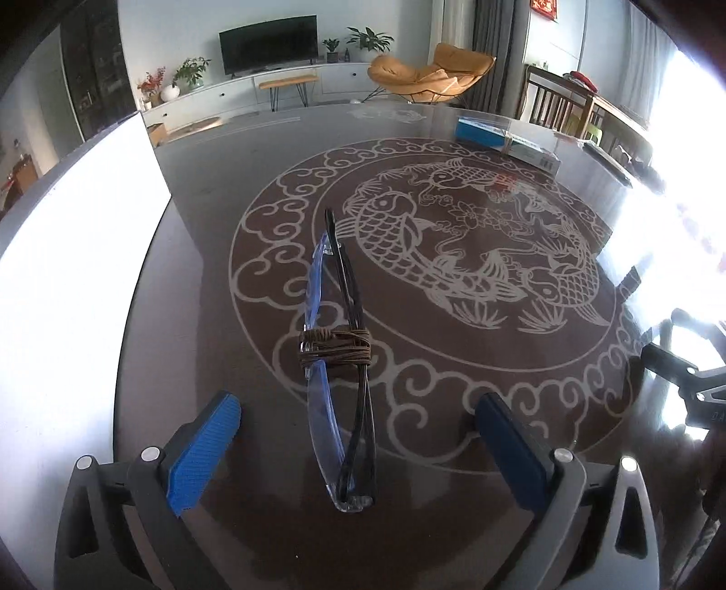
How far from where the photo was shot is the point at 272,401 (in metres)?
0.110

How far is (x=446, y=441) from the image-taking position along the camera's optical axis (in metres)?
0.100

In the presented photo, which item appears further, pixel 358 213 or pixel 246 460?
pixel 358 213

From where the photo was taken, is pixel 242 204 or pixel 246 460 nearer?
pixel 246 460

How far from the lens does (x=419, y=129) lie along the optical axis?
284mm

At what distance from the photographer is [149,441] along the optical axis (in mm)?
95

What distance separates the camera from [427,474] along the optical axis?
9.3 centimetres

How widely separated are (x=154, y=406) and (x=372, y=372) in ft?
0.355

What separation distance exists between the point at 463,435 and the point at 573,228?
0.209m

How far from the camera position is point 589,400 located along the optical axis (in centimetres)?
10.4

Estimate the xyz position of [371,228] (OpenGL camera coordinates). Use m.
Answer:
(0.009, 0.055, -0.170)

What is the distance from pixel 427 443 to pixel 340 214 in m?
0.146

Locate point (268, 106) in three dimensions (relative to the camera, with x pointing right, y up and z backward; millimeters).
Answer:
(-770, 1822, -1863)

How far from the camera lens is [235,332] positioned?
129 millimetres

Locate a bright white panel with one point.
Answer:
(77, 272)

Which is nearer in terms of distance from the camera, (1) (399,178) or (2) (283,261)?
(2) (283,261)

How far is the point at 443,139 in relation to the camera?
26.7cm

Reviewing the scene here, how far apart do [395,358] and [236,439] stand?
0.077m
